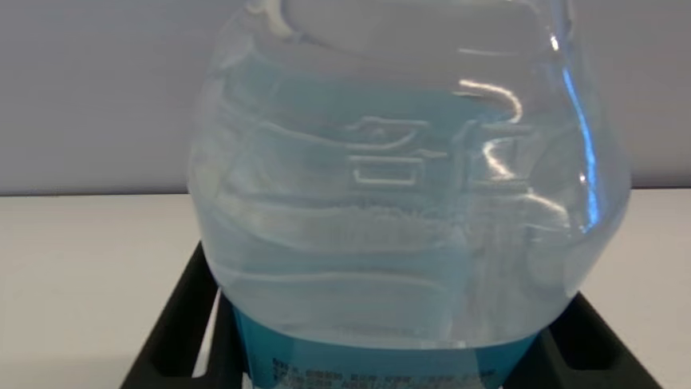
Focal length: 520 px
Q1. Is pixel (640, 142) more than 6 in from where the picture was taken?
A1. yes

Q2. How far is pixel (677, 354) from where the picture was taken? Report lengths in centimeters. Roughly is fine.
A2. approx. 20 cm

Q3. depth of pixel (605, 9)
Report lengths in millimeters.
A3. approx. 203 mm

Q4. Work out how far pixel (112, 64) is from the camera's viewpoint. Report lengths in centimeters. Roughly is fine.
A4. approx. 20 cm

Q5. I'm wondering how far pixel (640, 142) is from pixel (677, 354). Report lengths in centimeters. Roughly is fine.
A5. approx. 10 cm

